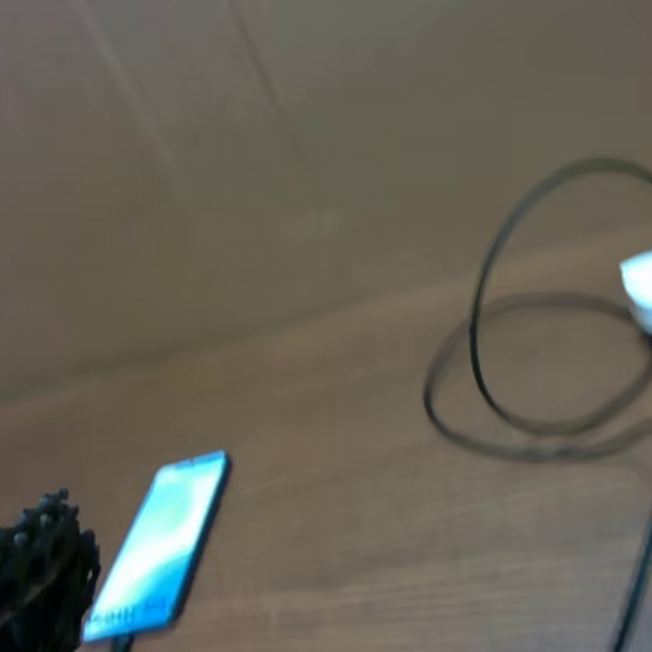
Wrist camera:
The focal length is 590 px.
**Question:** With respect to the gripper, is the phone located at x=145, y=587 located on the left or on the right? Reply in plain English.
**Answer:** Compared with the jaws, the phone located at x=145, y=587 is off to the left.

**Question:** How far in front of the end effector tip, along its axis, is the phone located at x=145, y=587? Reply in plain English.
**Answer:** In the gripper's forward direction, the gap from the tips to the phone located at x=145, y=587 measures 22.7 cm.

